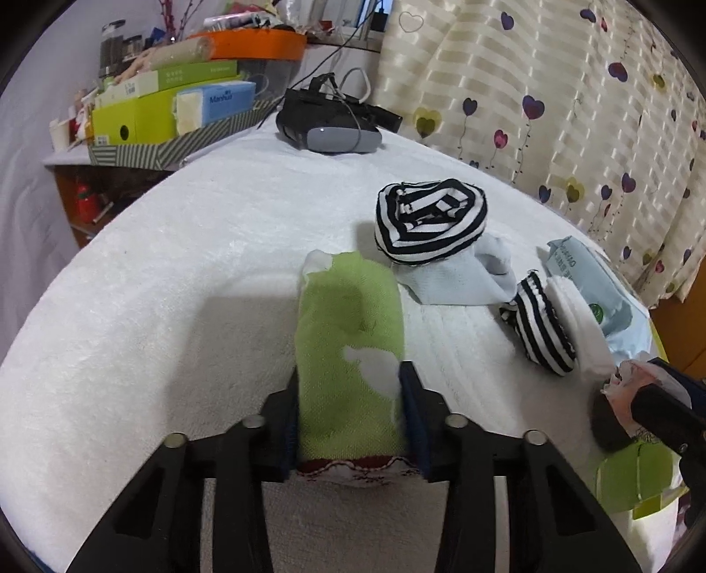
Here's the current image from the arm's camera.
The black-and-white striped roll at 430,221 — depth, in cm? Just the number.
13.4
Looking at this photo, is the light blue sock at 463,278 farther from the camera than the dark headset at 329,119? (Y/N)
N
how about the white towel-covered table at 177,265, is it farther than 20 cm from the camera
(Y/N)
N
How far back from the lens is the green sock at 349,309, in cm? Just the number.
11.8
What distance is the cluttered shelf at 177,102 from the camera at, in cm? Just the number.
25.3
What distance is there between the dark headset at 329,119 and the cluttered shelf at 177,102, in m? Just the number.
0.237
